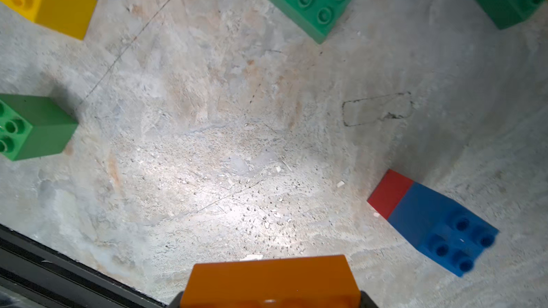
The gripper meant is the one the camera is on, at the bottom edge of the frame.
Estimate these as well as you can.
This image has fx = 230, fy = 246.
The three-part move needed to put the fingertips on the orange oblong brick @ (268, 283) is 0.1 cm left, 1.5 cm up and 0.2 cm back.
